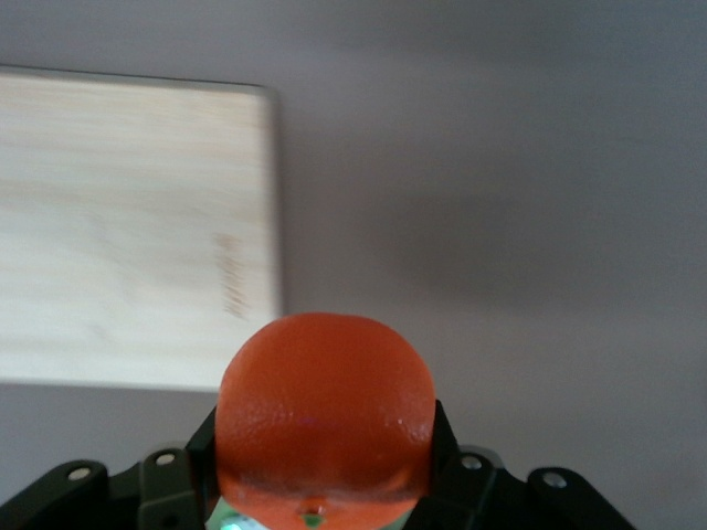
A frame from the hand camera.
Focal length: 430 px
Prompt: distance camera point (615, 140)
Answer in centimetres. Format: JSON
Response: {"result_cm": 23.8}

Prompt: Point (107, 326) closer than point (315, 155)? Format: JSON
Response: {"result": false}

Prompt: Is it the case that point (468, 63) is closer to the camera than point (143, 267)? Format: JSON
Response: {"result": true}

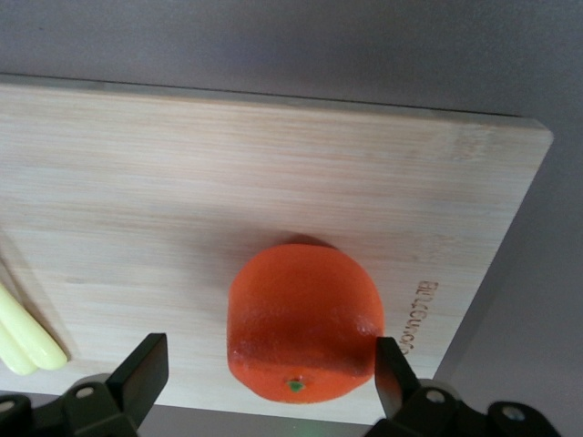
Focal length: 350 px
Prompt: distance camera point (536, 239)
Answer in centimetres. Format: JSON
Response: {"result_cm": 18.4}

Prompt: Is it the case that point (383, 339) is closer to the camera than point (567, 239)? Format: JSON
Response: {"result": true}

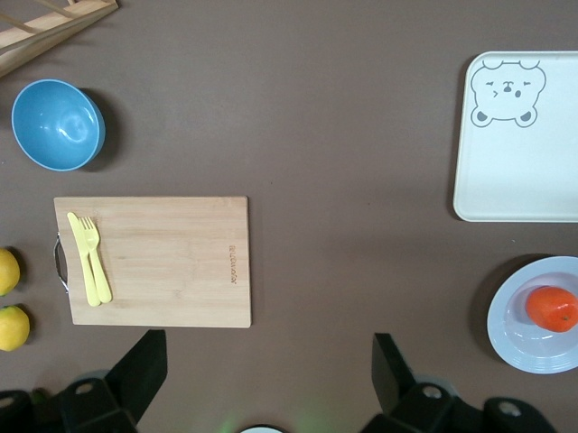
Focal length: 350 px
Prompt: distance camera point (480, 295)
Answer in centimetres. Format: JSON
Response: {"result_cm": 62.5}

Prompt: Is it the case that point (415, 72) is closer to the camera than point (261, 395)? Format: JSON
Response: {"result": true}

